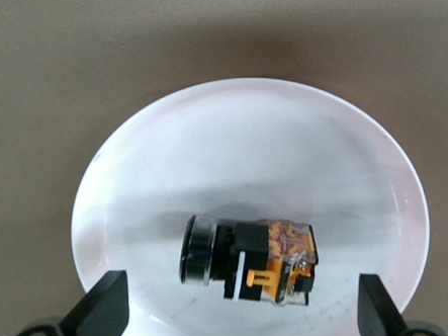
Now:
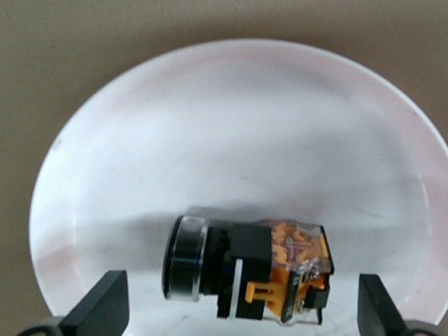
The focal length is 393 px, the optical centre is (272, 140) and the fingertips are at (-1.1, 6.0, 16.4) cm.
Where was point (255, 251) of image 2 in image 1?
[255, 245]
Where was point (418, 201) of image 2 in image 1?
[390, 208]
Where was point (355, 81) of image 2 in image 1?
[337, 110]
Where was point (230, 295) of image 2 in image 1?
[234, 280]
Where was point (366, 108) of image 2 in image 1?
[346, 131]
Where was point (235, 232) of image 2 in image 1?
[238, 229]
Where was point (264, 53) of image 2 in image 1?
[264, 86]
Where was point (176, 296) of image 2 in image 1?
[190, 280]
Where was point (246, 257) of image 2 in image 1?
[247, 250]
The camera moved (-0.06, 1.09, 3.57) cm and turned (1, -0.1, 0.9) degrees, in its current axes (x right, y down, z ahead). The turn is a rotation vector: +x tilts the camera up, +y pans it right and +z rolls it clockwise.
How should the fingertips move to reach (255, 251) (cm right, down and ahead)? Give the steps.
Match in image 1: (255, 245)
Lens distortion: small
Corrected for the turn = (255, 245) rotated by (-1, 0.1, -0.9) degrees = (257, 253)
Disparity in x = 257 - 255 = 2 px, too small to triangulate
Depth by eye: about 15.5 cm
Right of the camera = (x - centre x) * depth / focal length = (255 - 272) * 15.5 / 393 = -0.7 cm
Down from the camera = (y - centre y) * depth / focal length = (251 - 140) * 15.5 / 393 = 4.4 cm
From the fingertips = (right, down, depth) - fingertips = (-0.7, 4.4, 15.5) - (-1.1, 6.0, 16.4) = (0.4, -1.6, -0.9) cm
If I closed now, would that point be between the fingertips? maybe
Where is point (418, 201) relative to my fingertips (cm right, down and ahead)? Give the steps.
Match in image 1: (390, 208)
Lens distortion: small
Corrected for the turn = (390, 208) rotated by (-1, 0.1, -0.9) degrees = (392, 213)
Disparity in x = 392 - 418 = -26 px
Pixels from centre = 392 - 272 = 120 px
Depth = (focal length * move right - pixels from centre * move ahead) / disparity = (393 * (-0.06) - 120 * 3.57) / (-26) = (-23.58 - 428.4) / (-26) = -451.98 / (-26) = 17.4 cm
Right of the camera = (x - centre x) * depth / focal length = (418 - 272) * 17.4 / 393 = 6.5 cm
Down from the camera = (y - centre y) * depth / focal length = (201 - 140) * 17.4 / 393 = 2.7 cm
From the fingertips = (right, down, depth) - fingertips = (6.5, 2.7, 17.4) - (-1.1, 6.0, 16.4) = (7.6, -3.3, 1.0) cm
If I closed now, would that point be between the fingertips? no
